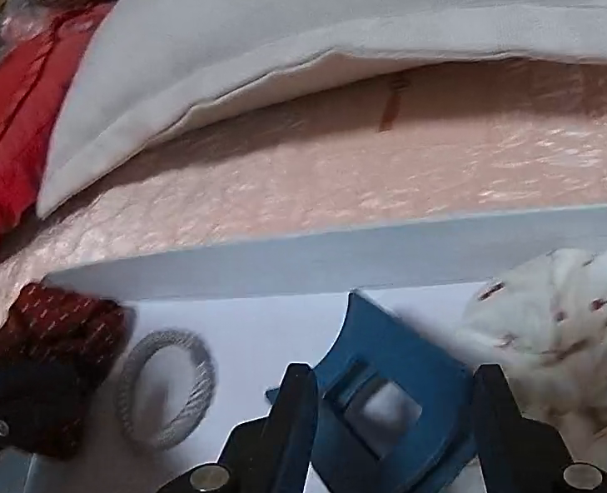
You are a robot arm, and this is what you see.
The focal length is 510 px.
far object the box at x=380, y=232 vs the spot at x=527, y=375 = box at x=380, y=232
